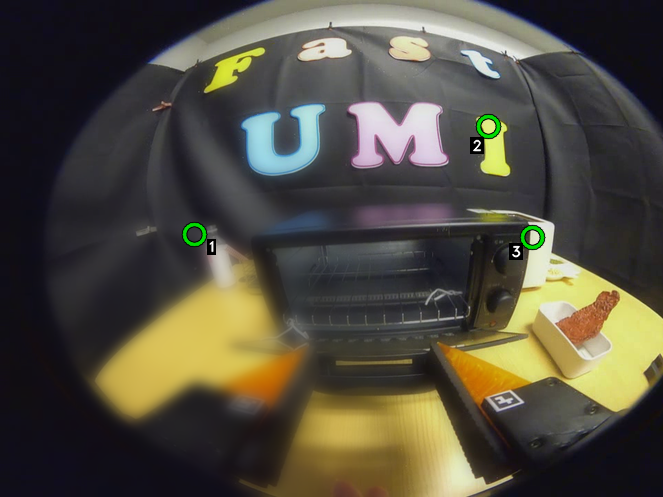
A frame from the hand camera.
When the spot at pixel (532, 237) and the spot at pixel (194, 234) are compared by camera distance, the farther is the spot at pixel (194, 234).
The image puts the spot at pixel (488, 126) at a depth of 64.4 centimeters.
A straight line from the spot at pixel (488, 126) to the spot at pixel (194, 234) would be 133.2 centimeters long.
